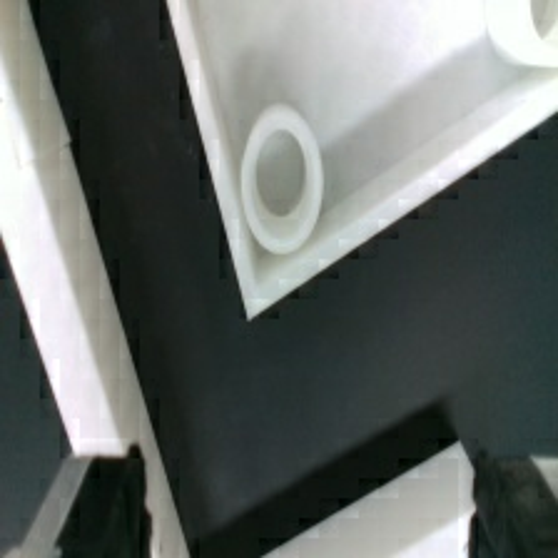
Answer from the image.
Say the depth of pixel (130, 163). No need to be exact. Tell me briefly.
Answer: It's roughly 179 millimeters from the lens.
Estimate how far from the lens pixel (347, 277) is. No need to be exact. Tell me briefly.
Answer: The camera is 193 millimeters from pixel (347, 277).
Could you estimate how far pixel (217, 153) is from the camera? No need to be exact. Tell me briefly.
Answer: About 170 millimeters from the camera.
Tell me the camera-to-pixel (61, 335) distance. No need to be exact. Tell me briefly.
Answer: 163 millimeters.
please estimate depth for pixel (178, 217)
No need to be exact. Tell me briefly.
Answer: Approximately 184 millimeters.
